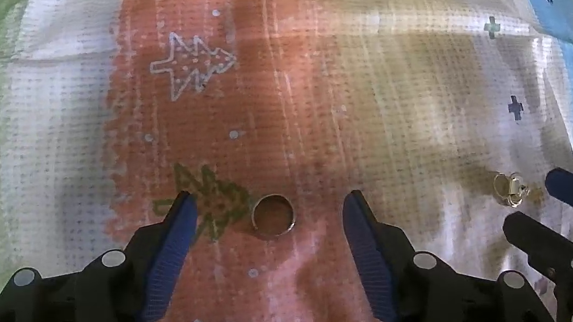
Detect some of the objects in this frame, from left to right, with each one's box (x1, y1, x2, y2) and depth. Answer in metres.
- gold metal ring: [251, 193, 296, 240], 0.134 m
- gold metal ring: [492, 173, 530, 208], 0.145 m

